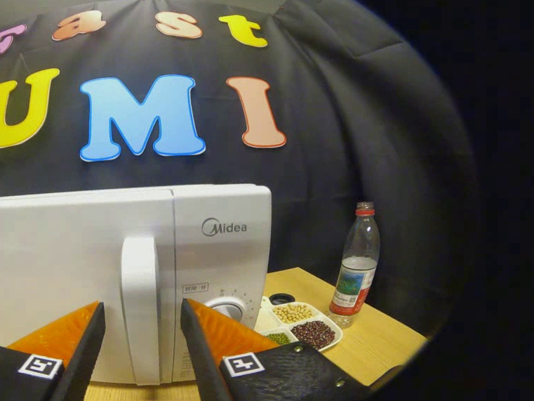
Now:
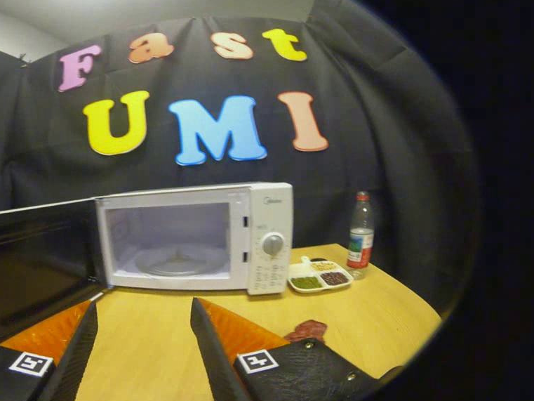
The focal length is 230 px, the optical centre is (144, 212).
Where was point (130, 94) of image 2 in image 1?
[39, 73]
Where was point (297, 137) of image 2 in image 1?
[247, 130]
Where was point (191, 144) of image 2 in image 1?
[103, 133]
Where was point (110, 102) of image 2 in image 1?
[13, 83]
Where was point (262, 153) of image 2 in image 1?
[198, 147]
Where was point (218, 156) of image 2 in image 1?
[138, 149]
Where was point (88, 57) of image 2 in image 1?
[9, 37]
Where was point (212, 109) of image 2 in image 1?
[137, 90]
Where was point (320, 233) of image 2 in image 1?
[277, 253]
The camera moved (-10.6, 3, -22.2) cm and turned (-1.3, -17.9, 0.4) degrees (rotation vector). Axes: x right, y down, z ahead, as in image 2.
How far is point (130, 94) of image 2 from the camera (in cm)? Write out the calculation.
Same point in image 1: (39, 73)
Lens distortion: too large to triangulate
Depth ≈ 87.7 cm
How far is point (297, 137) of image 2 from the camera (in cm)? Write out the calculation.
Same point in image 1: (247, 130)
Lens distortion: too large to triangulate
Depth ≈ 68.3 cm
